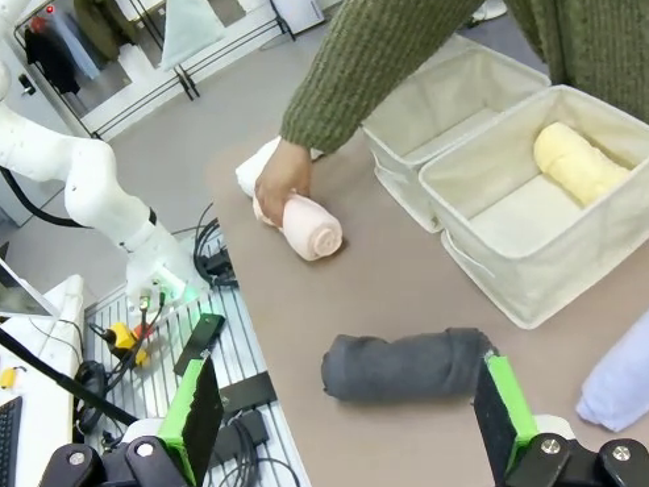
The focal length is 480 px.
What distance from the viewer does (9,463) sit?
84.3 cm

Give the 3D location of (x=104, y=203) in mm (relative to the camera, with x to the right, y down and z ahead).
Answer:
(-449, -81, 904)

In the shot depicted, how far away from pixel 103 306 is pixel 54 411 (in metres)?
0.359

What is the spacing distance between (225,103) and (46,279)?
6.375ft

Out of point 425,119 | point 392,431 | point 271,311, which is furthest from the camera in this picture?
point 425,119

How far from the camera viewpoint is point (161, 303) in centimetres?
105.4

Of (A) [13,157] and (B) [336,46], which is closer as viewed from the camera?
(B) [336,46]

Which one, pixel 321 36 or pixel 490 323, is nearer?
pixel 490 323

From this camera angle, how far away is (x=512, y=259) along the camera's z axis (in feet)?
1.554

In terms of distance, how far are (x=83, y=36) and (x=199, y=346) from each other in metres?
3.885

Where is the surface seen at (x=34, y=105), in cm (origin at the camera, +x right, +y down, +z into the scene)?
(-278.3, -130.5, 385.9)

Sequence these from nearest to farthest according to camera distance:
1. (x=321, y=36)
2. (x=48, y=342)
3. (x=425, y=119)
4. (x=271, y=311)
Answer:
(x=271, y=311) → (x=425, y=119) → (x=48, y=342) → (x=321, y=36)

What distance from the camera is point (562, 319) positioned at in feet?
1.801

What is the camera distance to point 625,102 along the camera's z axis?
0.551 meters

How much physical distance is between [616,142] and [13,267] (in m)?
4.256

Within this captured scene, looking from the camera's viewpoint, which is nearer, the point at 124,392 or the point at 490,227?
the point at 490,227

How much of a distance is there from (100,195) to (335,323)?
54.9 cm

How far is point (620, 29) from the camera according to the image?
1.543ft

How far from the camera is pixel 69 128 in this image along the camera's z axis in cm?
412.2

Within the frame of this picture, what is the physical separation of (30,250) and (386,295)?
12.701ft

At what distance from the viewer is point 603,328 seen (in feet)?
1.693

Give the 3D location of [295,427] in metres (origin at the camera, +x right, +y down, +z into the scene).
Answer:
(-0.040, 0.245, 0.606)

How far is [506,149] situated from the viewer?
0.663 m
